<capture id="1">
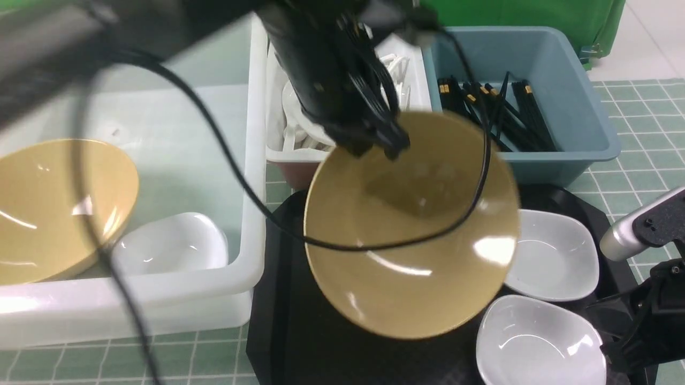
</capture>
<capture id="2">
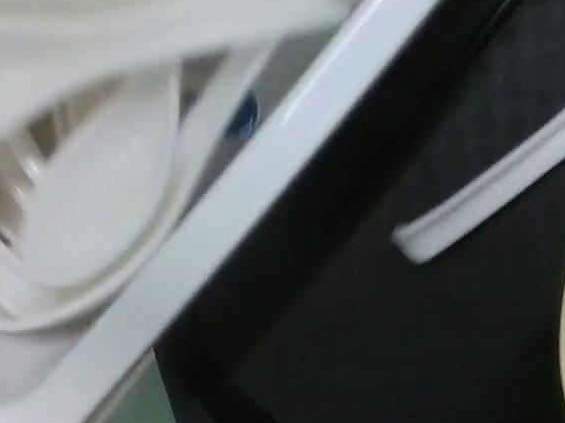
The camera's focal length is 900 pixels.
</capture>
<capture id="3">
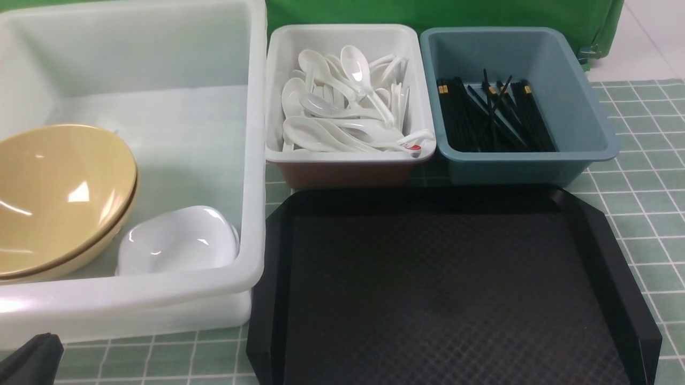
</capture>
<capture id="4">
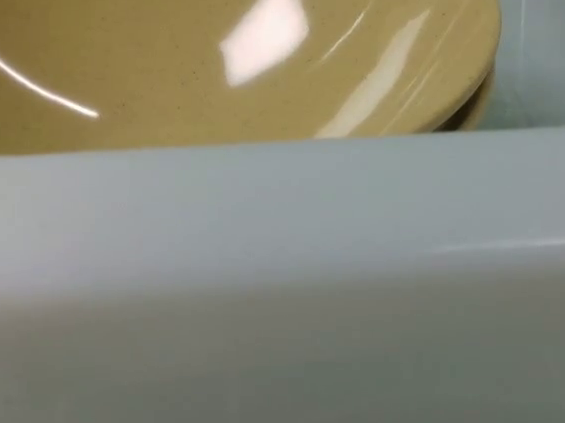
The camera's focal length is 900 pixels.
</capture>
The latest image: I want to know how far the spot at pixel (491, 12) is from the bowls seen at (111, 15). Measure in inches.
6.3
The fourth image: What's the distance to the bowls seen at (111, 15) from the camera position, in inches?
14.5
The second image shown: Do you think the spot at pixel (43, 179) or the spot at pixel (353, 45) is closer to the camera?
spot at pixel (353, 45)
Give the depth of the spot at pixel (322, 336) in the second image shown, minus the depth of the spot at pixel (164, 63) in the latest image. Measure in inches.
-2.3
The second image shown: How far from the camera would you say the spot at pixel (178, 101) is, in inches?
11.6
